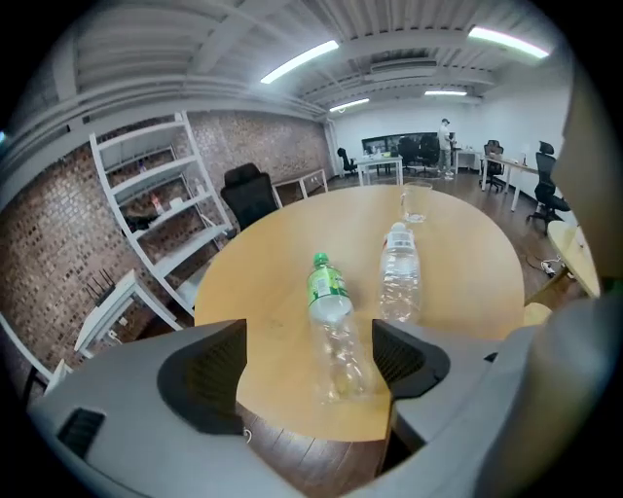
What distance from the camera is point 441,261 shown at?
0.25 metres

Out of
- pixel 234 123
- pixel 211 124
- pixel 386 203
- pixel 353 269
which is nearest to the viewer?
pixel 353 269

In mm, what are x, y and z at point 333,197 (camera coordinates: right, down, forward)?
(128, -282, 829)

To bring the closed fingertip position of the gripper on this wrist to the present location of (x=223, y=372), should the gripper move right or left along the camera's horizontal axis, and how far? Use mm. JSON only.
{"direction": "left", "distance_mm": 65}

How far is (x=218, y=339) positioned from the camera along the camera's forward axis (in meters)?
0.07

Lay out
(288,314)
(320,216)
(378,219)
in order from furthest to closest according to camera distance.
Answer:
1. (320,216)
2. (378,219)
3. (288,314)

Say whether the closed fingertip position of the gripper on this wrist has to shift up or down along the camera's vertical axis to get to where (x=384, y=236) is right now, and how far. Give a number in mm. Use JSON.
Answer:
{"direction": "up", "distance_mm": 80}

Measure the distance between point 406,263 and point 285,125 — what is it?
4484mm

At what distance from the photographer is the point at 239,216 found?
137.0 centimetres

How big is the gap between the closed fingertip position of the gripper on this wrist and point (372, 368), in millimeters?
136

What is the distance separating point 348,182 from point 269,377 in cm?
511.1

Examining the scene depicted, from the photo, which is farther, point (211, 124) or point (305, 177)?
point (305, 177)

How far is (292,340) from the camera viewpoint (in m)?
0.22

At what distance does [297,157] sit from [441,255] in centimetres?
431.0

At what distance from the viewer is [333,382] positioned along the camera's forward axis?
0.15m

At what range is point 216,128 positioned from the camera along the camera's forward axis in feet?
5.95

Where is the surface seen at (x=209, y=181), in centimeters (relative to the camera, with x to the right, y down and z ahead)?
(-115.5, -73.9, 140.1)

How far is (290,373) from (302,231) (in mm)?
459

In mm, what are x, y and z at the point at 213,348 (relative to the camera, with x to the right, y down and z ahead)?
(-56, 59, 66)

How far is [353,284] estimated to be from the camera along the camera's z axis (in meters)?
0.29

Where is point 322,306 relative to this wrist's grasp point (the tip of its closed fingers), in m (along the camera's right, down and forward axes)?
(0.010, 0.042, 0.110)

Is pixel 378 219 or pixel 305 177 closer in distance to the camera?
pixel 378 219

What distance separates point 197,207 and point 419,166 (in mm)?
5884

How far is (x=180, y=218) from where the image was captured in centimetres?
156.5

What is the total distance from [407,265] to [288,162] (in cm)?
392.5

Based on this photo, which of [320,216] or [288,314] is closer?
[288,314]

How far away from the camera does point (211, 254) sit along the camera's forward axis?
197.9 cm
